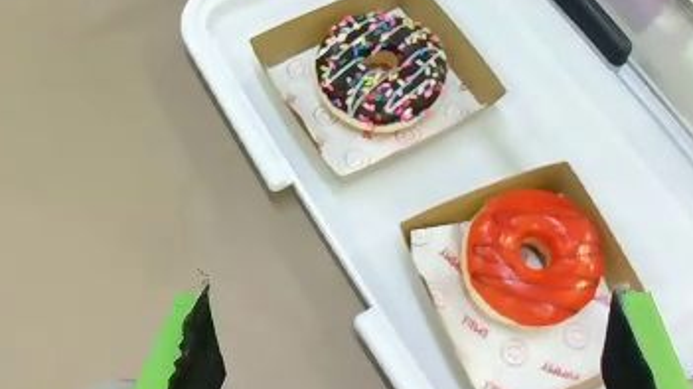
### With x counting up from the image's left edge, would assigning the red donut at column 534, row 263's x to the sprinkled donut at column 380, row 60 by mistake give an x that is too large or too small?
Too large.

### Suppose another picture is butted against this photo's right edge. Is the red donut at column 534, row 263 nearer that shared border than the opposite edge?
Yes.

